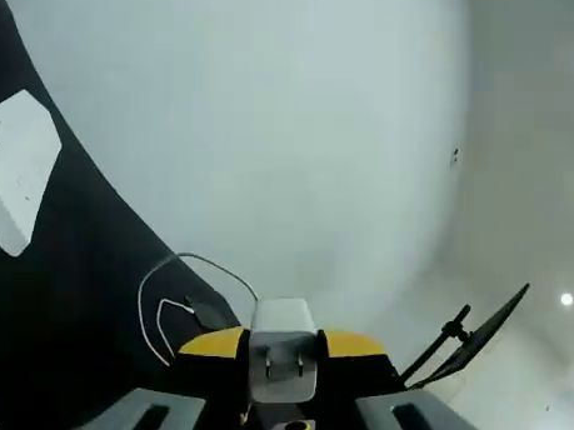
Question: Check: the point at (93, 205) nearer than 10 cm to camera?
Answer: no

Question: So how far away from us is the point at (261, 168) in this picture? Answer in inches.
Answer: 27.4

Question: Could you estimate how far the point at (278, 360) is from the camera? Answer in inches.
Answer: 3.9

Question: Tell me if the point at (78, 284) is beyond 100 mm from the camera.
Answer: yes

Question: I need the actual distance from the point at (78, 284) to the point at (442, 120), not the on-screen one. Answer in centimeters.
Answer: 147.4

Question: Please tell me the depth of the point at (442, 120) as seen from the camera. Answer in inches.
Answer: 44.3

